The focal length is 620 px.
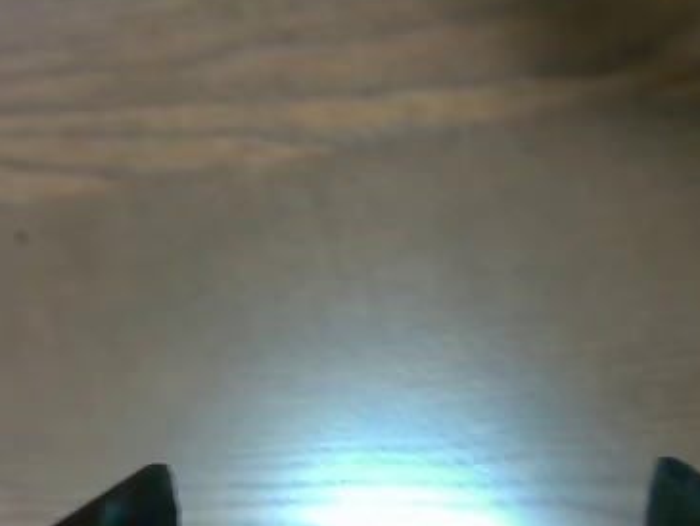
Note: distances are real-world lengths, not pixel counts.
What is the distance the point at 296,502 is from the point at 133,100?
7.93 inches

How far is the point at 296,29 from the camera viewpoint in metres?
0.284

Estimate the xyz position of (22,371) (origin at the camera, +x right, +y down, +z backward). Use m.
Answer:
(-0.160, 0.054, -0.319)

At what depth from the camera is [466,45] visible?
0.267 m

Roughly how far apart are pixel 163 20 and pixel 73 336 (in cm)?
15.6

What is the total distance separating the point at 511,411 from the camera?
0.264 m

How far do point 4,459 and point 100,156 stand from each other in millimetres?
159

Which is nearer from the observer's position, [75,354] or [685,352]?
[685,352]

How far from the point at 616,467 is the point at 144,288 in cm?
22.8

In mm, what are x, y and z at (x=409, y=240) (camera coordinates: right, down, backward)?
(27, -10, -274)

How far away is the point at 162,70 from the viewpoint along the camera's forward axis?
0.982 ft

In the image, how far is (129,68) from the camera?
30.3 cm

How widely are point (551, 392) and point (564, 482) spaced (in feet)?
0.131

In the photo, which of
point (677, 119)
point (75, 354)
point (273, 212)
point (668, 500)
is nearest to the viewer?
point (668, 500)

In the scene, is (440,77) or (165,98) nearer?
(440,77)

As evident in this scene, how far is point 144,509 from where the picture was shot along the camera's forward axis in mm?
86

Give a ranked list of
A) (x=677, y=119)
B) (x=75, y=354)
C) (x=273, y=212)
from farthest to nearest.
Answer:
(x=75, y=354), (x=273, y=212), (x=677, y=119)

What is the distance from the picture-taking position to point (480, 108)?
266 mm

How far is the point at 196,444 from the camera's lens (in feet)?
0.978

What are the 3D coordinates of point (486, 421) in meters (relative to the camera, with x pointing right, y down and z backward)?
(0.060, 0.070, -0.267)

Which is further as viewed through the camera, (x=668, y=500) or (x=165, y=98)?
(x=165, y=98)

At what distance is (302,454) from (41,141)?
0.639ft

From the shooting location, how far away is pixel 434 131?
10.65 inches
